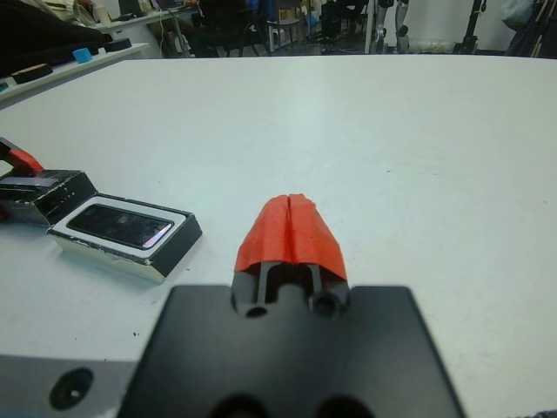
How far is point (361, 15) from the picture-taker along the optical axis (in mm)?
2689

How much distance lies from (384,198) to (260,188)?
107mm

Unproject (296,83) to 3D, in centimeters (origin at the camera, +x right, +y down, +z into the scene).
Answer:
(1.7, -26.7, 48.7)

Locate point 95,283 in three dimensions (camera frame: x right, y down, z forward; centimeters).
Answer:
(-13.1, 3.9, 17.6)

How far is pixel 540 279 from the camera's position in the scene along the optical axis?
0.143 meters

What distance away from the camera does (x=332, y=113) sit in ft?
1.186

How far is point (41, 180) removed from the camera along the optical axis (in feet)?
0.764

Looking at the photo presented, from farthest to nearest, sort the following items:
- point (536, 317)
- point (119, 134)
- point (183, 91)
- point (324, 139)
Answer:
point (183, 91), point (119, 134), point (324, 139), point (536, 317)

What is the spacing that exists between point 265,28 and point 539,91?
8.651 feet

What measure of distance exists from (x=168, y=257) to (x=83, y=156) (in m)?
0.267

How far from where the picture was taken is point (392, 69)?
0.501 m

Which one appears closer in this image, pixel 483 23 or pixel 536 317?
pixel 536 317

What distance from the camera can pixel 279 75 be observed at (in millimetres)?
533

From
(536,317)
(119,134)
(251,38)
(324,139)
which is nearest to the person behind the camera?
(536,317)

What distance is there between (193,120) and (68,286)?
29.5cm

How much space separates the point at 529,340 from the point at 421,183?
13.6cm

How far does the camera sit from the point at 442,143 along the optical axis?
271 mm

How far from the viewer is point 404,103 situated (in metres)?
0.368

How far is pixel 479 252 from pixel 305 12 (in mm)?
3543

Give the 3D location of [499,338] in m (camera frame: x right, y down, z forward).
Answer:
(0.103, 0.054, 0.123)

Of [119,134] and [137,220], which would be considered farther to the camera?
[119,134]

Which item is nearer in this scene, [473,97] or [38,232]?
[38,232]

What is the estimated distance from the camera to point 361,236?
0.181 metres
